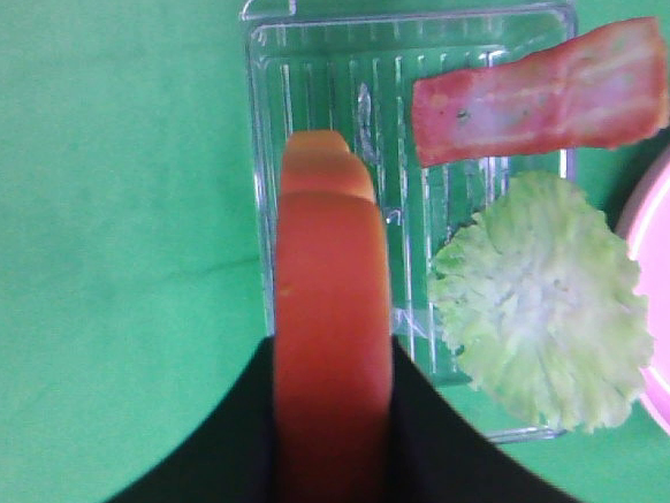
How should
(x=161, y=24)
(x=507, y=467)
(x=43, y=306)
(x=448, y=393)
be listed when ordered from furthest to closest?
(x=448, y=393)
(x=43, y=306)
(x=161, y=24)
(x=507, y=467)

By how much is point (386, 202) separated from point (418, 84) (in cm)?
5.8

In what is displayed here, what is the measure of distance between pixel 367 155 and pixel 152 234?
11.1cm

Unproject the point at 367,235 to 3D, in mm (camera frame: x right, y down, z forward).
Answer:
(5, -3, 88)

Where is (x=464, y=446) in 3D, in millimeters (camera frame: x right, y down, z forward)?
(17, 26, 79)

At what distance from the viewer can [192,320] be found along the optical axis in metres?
0.28

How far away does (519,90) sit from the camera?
260mm

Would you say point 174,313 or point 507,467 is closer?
point 507,467

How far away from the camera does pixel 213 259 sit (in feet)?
0.92

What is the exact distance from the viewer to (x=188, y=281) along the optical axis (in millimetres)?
280

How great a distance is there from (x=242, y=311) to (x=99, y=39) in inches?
5.61

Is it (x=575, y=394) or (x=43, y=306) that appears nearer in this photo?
(x=575, y=394)

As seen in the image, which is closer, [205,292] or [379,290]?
[379,290]

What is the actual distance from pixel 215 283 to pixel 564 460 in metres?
0.22

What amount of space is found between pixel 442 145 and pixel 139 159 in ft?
0.48

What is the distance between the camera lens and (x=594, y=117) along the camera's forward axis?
0.725ft

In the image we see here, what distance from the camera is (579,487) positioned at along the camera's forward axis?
33.3 cm

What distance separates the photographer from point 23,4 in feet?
0.80

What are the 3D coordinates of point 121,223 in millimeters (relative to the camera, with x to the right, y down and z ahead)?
(-102, -13, 270)

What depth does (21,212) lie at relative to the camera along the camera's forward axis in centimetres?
26.4

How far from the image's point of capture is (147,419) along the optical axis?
29.3cm

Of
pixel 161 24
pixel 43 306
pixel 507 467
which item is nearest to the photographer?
pixel 507 467

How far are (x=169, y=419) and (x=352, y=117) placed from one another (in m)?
0.18
